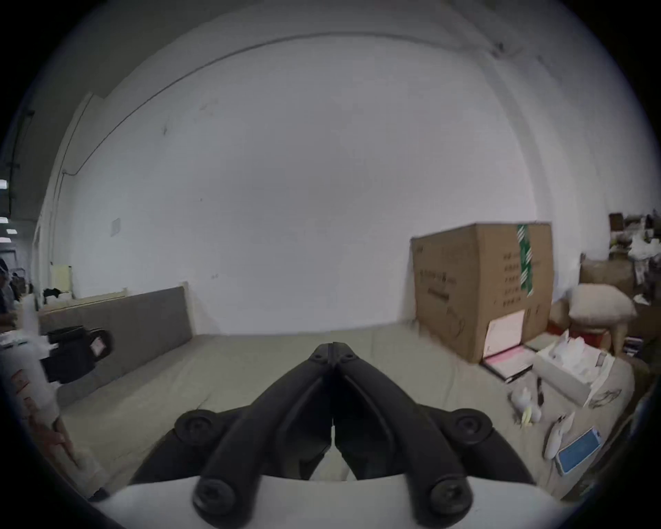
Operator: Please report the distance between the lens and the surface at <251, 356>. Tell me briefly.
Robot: From where the picture was taken, the surface at <251, 356> is about 826 mm away.
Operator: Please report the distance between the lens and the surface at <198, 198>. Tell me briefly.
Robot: From where the picture was taken, the surface at <198, 198> is about 1128 mm away.
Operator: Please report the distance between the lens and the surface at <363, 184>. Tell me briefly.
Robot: From where the picture was taken, the surface at <363, 184> is about 1106 mm away.
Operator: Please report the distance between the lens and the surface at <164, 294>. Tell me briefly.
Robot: From where the picture was taken, the surface at <164, 294> is about 894 mm away.
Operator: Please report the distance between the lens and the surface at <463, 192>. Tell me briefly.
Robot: From where the picture was taken, the surface at <463, 192> is about 1066 mm away.
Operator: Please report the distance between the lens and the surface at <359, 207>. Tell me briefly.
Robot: From where the picture was taken, the surface at <359, 207> is about 1114 mm away.
